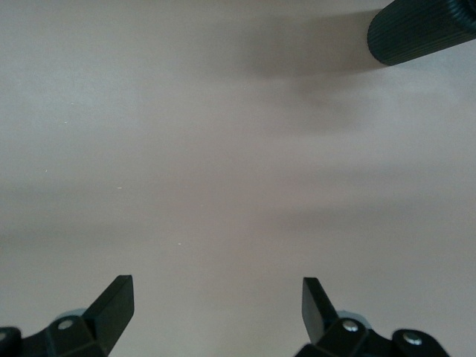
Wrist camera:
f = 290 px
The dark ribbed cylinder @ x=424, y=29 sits 41 centimetres from the gripper's fingertips.
